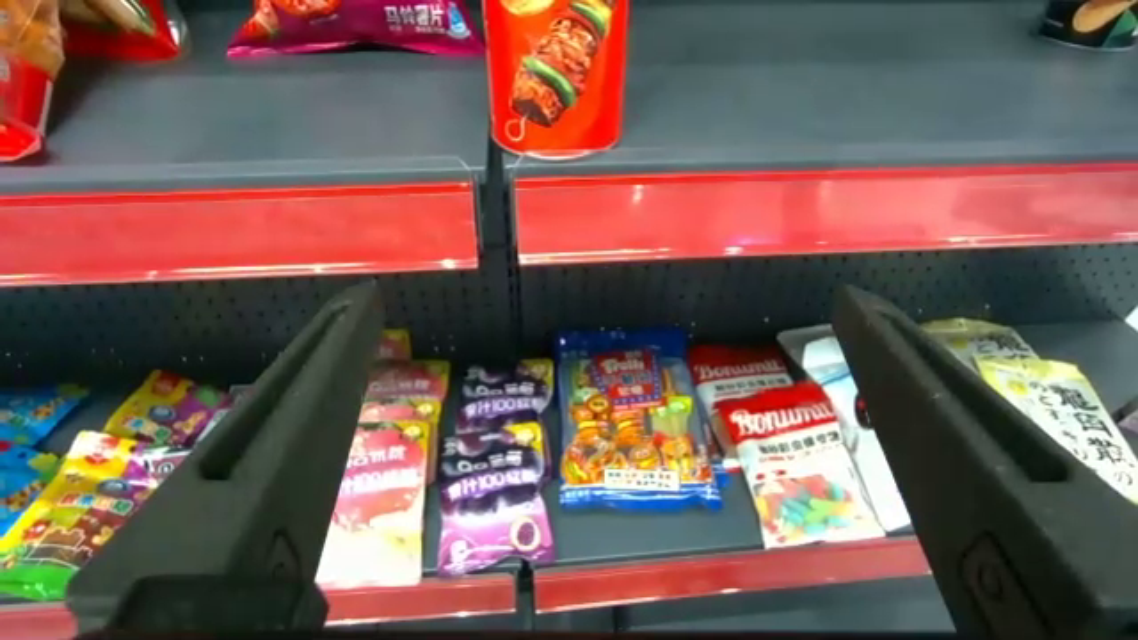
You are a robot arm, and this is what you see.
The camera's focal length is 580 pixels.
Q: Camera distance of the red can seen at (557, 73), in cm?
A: About 24.7cm from the camera.
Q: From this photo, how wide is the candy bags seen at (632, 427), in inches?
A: Somewhere near 5.8in.
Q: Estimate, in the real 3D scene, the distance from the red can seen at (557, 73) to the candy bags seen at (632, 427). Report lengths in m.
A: About 0.437m apart.
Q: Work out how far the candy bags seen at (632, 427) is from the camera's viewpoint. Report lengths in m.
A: About 0.623m from the camera.
